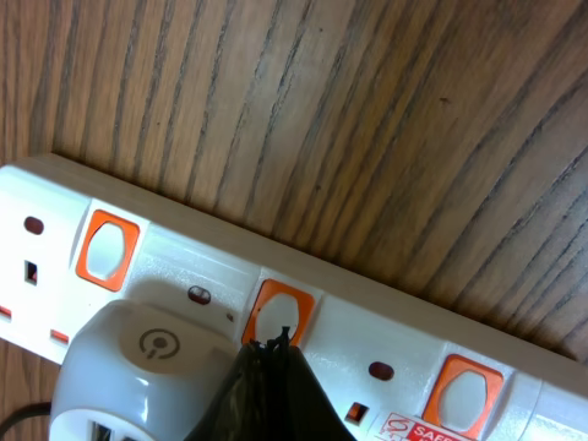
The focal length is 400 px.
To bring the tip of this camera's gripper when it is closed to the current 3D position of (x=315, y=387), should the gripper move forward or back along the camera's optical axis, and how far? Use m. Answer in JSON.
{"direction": "back", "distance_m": 0.024}

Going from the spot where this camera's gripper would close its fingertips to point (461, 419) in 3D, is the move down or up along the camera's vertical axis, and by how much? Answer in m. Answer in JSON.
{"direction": "down", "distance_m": 0.020}

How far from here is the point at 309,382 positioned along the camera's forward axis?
7.3cm

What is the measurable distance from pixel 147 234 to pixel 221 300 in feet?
0.094

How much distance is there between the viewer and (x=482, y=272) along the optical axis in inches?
4.71

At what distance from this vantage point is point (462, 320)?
0.121m

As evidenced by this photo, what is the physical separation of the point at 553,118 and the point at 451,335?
6.2 cm

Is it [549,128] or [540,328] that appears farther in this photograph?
[540,328]

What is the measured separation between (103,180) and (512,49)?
0.395 feet

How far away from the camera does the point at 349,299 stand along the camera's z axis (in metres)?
0.112

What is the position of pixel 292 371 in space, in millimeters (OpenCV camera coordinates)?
(0, 29, 77)

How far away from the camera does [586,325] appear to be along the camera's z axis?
0.393ft

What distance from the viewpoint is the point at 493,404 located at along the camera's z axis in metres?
0.108

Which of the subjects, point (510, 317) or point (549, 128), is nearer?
point (549, 128)

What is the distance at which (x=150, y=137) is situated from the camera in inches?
4.88

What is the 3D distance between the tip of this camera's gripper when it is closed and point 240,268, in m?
0.029

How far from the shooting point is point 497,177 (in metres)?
0.109

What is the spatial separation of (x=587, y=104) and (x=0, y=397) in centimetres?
26.7

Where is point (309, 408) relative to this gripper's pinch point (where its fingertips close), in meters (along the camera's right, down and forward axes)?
(0.007, -0.004, -0.031)

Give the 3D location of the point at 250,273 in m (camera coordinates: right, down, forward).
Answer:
(-0.012, 0.015, 0.112)

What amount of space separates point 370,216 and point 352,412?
0.059 meters

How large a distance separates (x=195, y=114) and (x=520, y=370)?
116mm

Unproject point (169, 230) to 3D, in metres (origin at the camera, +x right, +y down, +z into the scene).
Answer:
(-0.036, 0.003, 0.113)

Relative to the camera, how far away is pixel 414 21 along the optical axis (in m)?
0.099
